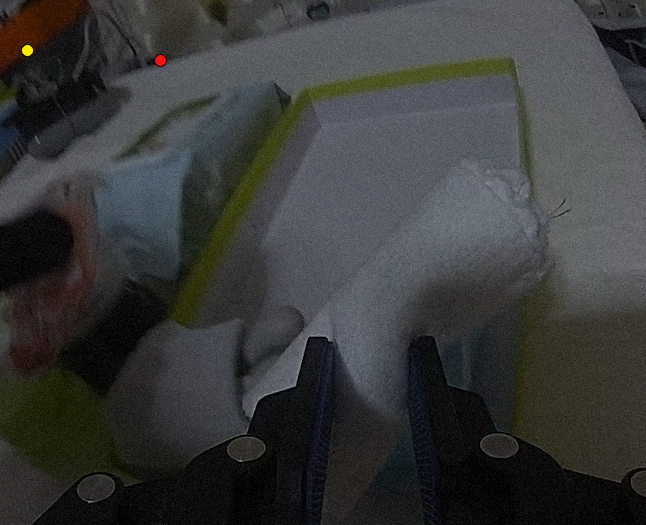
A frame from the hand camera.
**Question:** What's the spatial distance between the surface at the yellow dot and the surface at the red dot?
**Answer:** ~320 millimeters

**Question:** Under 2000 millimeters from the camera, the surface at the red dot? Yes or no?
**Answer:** yes

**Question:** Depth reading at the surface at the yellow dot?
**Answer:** ~760 millimeters

